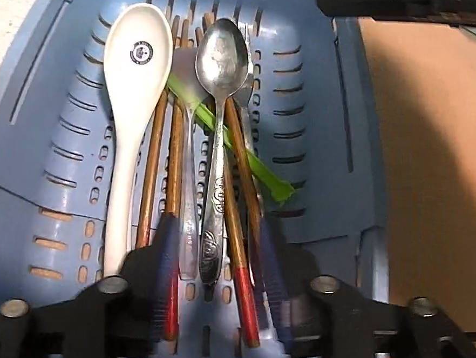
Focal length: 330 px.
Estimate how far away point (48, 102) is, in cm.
16.9
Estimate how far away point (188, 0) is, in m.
0.25
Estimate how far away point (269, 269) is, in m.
0.10
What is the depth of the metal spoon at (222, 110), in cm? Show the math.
Real span ≈ 14.9 cm
Opposite edges: (222, 18), (222, 263)
Apparent span = 263 − 18 = 245 px
Depth = focal length × real span ÷ apparent span = 330 × 14.9 ÷ 245 = 20.1 cm
